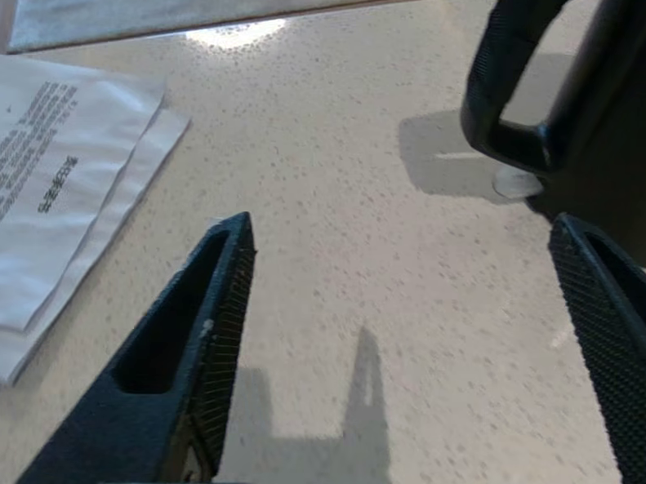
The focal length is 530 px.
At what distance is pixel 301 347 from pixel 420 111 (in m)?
0.20

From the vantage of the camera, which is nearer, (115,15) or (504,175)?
(504,175)

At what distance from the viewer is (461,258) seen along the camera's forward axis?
33.2cm

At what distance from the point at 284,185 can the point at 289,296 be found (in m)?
0.08

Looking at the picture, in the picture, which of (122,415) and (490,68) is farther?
(490,68)

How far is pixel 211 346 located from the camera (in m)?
0.10

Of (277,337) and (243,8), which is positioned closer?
(277,337)

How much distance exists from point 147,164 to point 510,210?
0.25 meters

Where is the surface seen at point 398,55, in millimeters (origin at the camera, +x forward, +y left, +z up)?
(421, -61, 148)

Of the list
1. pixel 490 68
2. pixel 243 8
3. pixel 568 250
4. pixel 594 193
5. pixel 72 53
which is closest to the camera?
pixel 568 250

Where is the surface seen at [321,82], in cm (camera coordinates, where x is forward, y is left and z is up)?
(41.4, 0.0, 12.4)

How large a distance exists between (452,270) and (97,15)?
5.923ft

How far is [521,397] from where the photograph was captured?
286mm

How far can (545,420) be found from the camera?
0.28 meters

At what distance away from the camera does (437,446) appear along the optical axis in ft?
0.91

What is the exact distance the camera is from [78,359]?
0.32 metres

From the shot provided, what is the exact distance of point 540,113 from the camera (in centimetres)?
39.0

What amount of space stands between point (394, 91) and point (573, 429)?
0.26 metres

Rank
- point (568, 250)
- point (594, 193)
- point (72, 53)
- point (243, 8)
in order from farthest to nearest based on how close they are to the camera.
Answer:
1. point (243, 8)
2. point (72, 53)
3. point (594, 193)
4. point (568, 250)

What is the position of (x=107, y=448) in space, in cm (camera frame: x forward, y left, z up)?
(7.5, 3.0, -2.9)

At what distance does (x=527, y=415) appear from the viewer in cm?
28.1

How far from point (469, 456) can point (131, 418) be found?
0.24 metres

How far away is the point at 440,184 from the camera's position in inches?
14.22
